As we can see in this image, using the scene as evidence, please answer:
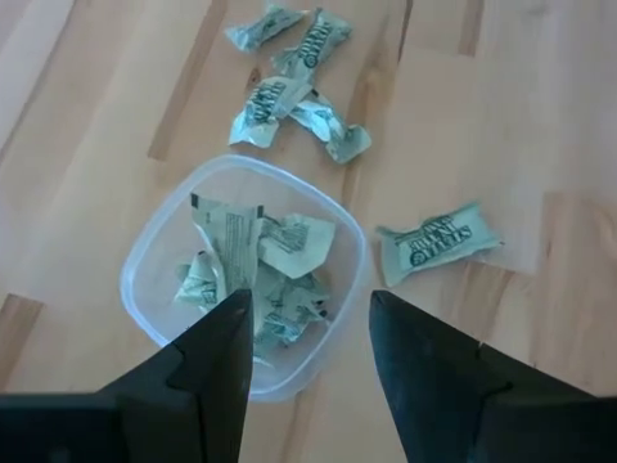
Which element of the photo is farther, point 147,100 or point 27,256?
point 147,100

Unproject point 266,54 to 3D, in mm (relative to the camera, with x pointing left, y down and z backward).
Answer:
(27, -112, -263)

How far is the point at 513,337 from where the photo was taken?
203mm

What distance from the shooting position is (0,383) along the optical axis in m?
0.196

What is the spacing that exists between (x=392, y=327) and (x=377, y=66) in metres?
0.208

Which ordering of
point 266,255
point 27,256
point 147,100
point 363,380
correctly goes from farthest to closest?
point 147,100, point 27,256, point 363,380, point 266,255

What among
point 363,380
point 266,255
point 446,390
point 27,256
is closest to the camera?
point 446,390

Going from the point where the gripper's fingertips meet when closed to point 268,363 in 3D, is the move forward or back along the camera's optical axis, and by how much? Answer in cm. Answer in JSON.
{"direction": "forward", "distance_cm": 8.6}

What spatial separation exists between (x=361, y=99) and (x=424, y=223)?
8.4 centimetres

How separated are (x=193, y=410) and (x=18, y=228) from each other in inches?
9.02

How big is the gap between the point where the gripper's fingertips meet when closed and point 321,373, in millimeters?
100

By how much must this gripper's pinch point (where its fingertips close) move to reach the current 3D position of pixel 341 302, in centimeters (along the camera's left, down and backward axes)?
(-1.5, 1.5, -9.9)

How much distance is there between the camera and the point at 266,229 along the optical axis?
0.169 m

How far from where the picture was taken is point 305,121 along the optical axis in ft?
0.783

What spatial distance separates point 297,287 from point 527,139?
6.20 inches

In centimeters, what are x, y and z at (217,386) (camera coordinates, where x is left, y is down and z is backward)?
(1.5, 2.5, -6.6)

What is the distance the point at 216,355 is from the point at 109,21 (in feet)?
0.956

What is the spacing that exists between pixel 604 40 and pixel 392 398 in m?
0.276

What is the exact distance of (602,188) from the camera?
9.01 inches

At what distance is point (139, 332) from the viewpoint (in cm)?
20.5

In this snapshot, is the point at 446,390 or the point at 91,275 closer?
the point at 446,390

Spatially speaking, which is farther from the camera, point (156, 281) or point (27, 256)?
point (27, 256)

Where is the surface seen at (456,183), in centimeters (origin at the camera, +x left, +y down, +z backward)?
(-7.9, -2.6, -23.1)

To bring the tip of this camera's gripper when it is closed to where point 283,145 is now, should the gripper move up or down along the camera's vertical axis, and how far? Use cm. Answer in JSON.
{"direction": "up", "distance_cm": 6.9}

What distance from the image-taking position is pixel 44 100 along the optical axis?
0.254 m

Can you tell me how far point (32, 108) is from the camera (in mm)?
252

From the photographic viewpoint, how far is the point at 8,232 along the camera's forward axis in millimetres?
224
